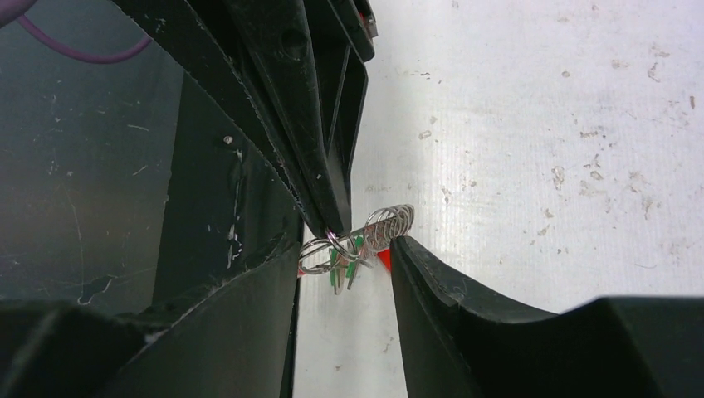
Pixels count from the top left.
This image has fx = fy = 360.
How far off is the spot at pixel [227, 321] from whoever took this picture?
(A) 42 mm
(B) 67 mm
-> (B)
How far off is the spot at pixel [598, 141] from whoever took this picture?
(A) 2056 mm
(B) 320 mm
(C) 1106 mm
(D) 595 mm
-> (B)
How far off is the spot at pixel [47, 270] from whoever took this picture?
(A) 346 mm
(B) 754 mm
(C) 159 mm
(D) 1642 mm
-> (A)
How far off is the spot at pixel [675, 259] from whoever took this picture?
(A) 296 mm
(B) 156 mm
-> (A)
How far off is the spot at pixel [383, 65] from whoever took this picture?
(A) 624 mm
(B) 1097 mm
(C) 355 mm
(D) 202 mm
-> (C)
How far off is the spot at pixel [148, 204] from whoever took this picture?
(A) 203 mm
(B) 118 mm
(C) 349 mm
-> (C)
